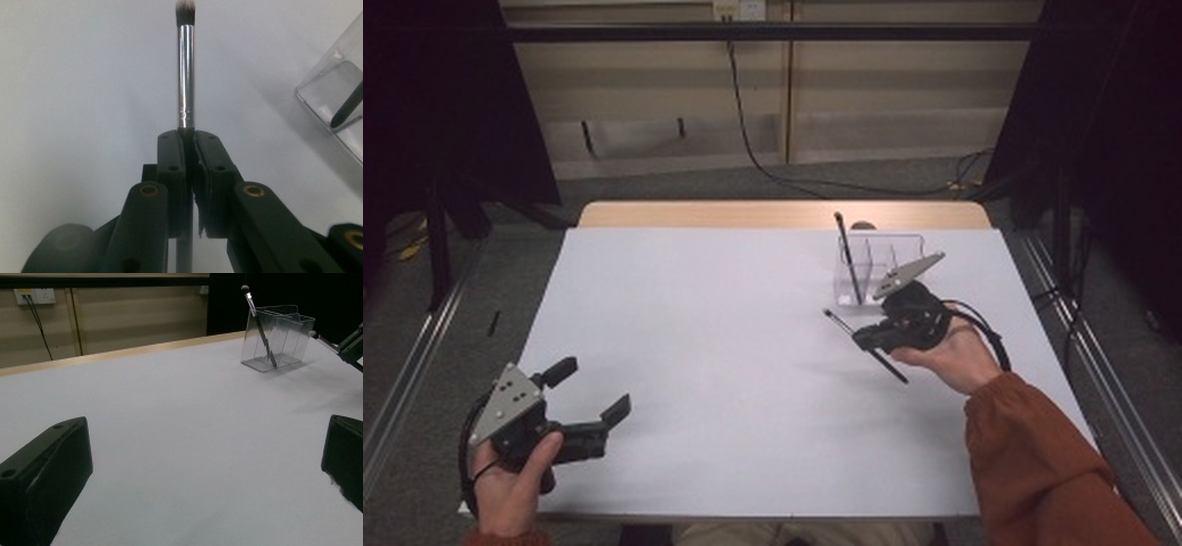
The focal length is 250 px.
How far is the makeup brush at [185, 62] from me, looking through this camera?
A: 4.5 cm B: 9.6 cm
B
Distance between point [314, 104] and the makeup brush at [185, 62] please
A: 7.0 cm B: 13.5 cm C: 25.9 cm D: 3.6 cm
B
distance from camera to point [300, 126]?
A: 30.9 cm B: 18.7 cm
B
distance from camera to point [88, 215]?
A: 25.4 cm B: 16.1 cm C: 40.1 cm
B
